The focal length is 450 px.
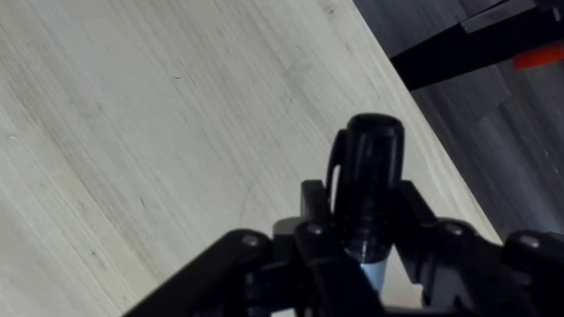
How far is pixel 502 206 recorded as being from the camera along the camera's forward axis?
1.338 meters

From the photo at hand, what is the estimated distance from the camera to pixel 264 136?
32.7cm

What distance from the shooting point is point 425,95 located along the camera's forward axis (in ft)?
4.196

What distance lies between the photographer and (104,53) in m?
0.304

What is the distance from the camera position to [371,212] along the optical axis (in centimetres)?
15.2

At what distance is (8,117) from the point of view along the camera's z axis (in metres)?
0.291

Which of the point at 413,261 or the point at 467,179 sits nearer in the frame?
the point at 413,261

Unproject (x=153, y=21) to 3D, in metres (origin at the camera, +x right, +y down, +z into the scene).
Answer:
(-0.089, -0.095, 0.311)

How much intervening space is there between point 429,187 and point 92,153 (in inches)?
9.89

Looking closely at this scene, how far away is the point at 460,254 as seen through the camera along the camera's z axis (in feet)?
0.373

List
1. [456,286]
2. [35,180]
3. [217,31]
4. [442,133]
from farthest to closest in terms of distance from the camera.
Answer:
[442,133] → [217,31] → [35,180] → [456,286]

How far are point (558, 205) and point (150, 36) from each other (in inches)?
56.98

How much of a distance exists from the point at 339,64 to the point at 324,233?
23.5 cm

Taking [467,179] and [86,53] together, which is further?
[467,179]

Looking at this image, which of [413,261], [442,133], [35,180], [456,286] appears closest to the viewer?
[456,286]

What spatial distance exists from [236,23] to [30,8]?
5.36 inches

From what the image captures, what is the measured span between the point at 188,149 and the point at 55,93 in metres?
0.094

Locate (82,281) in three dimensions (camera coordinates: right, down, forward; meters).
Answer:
(-0.134, 0.083, 0.298)

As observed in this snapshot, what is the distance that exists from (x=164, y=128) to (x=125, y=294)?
0.117 meters

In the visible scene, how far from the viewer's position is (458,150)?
4.274 ft

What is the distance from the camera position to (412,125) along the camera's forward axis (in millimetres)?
352

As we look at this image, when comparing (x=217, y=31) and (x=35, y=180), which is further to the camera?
(x=217, y=31)

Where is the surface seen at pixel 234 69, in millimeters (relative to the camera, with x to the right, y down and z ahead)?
(-34, -64, 323)
